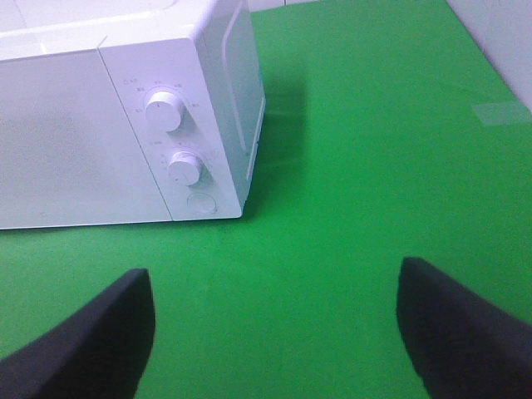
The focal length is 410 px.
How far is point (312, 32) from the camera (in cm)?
100.2
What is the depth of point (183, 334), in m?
0.421
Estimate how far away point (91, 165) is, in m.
0.487
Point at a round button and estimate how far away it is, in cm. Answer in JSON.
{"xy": [165, 107], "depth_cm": 40.7}
